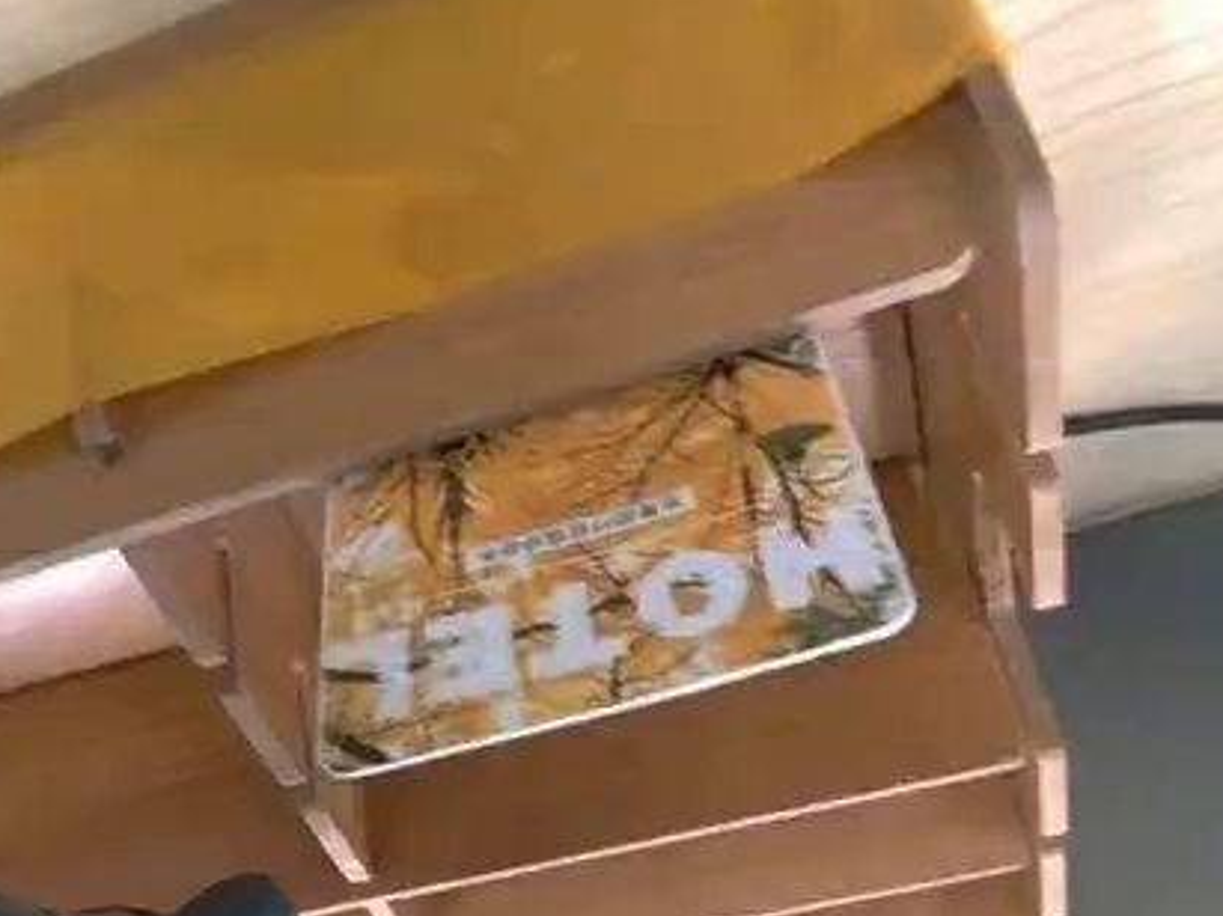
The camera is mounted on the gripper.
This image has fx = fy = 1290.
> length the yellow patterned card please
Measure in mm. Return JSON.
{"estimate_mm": 54}
